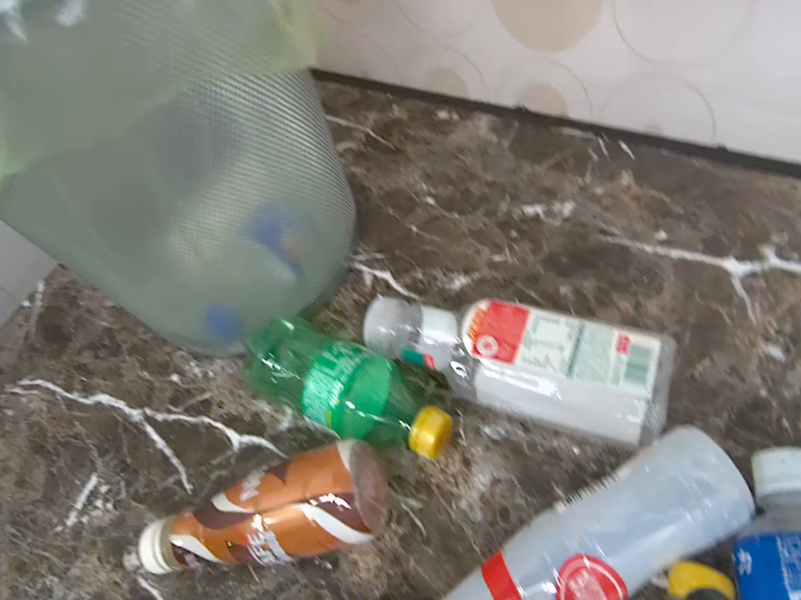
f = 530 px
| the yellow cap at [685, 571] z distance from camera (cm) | 27.3 |
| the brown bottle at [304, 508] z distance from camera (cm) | 30.9 |
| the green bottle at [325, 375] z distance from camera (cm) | 35.2 |
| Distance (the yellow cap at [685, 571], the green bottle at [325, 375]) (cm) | 23.0 |
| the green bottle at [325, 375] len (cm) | 15.7 |
